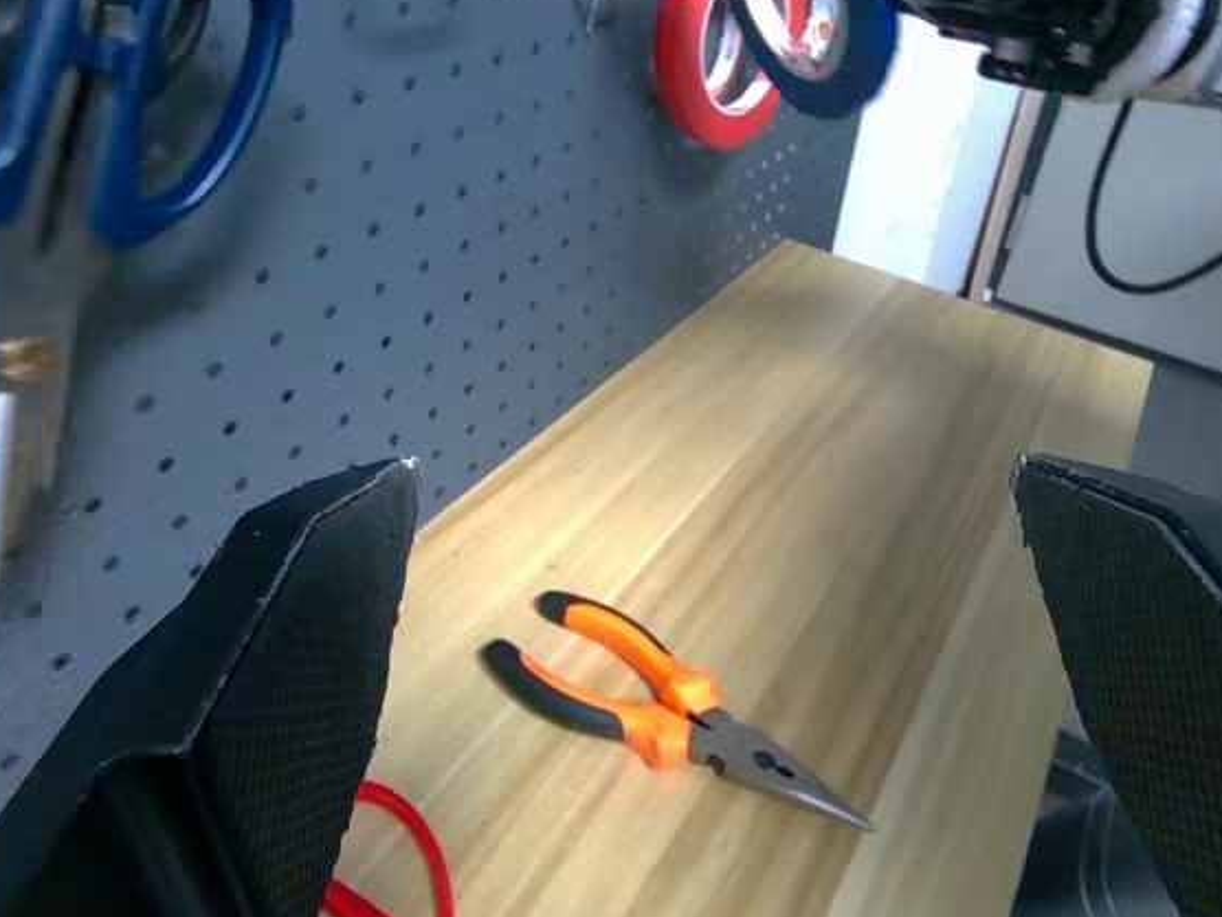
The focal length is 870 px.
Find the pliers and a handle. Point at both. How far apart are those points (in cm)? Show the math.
Pliers: pixel (680, 731), depth ≈ 33.3 cm
Handle: pixel (686, 687), depth ≈ 34.6 cm
Gap in the image plane ≈ 1.4 cm
Depth gap = 34.6 - 33.3 = 1.3 cm
Total distance = √(gap in the image plane² + depth gap²) = √(1.4² + 1.3²) = 1.9 cm
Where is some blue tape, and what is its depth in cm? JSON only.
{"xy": [851, 82], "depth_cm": 34.2}
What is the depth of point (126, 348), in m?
0.25
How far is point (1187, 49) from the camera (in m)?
0.31
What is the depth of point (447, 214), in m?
0.35
